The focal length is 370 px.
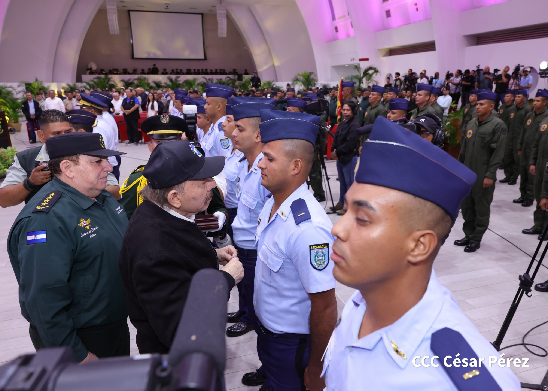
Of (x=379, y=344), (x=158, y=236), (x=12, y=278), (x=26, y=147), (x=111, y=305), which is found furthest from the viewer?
(x=26, y=147)

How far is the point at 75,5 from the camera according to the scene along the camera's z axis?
22.8 meters

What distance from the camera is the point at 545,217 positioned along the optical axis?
15.7ft

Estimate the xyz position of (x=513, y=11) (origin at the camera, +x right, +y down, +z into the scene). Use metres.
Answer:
(8.22, -6.33, 12.80)

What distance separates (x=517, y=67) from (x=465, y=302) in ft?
34.9

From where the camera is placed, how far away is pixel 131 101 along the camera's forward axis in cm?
1326

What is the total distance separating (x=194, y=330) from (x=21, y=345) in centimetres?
335

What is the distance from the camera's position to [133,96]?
13305 mm

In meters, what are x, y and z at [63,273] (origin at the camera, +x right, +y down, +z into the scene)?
(-0.91, 0.34, 1.61)

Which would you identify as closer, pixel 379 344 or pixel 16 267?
pixel 379 344

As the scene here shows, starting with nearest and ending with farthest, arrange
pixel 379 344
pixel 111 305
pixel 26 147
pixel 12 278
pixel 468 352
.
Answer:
pixel 468 352
pixel 379 344
pixel 111 305
pixel 12 278
pixel 26 147

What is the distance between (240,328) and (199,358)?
9.53 ft

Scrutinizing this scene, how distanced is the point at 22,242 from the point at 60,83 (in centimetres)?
2539

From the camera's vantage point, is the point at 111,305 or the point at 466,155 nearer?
the point at 111,305

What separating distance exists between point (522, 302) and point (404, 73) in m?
16.9

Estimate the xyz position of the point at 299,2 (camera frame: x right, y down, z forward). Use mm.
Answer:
(1561, -11664, 22531)

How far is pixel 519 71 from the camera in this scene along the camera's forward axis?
11977mm

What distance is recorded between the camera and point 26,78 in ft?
73.7

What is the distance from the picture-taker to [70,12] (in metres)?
22.9

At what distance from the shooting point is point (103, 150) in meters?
1.97

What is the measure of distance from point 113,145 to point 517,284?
5.47m

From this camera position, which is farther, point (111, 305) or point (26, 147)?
point (26, 147)

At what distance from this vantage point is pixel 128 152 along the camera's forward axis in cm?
1119
